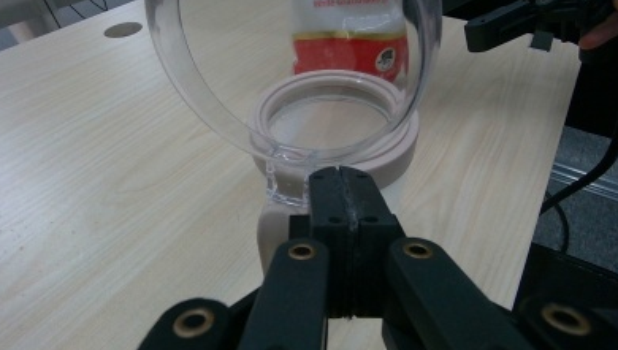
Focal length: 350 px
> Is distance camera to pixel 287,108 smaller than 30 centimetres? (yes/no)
Yes
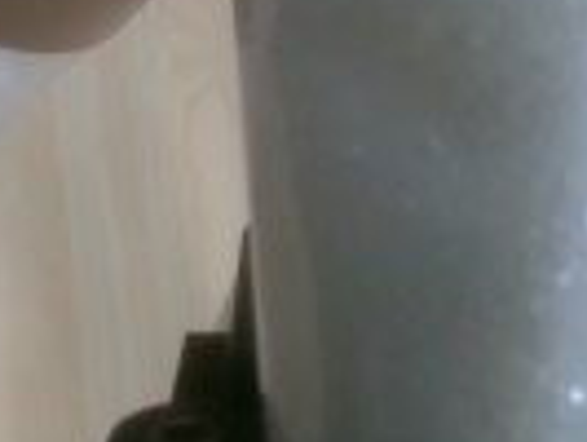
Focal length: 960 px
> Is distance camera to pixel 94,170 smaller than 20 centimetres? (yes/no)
No
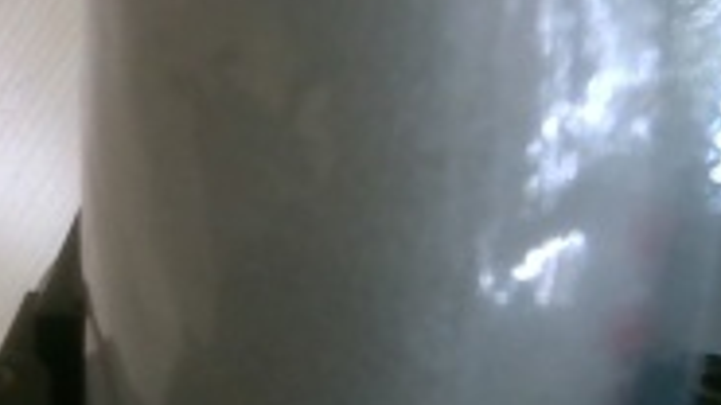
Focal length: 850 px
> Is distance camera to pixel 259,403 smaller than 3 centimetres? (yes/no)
No
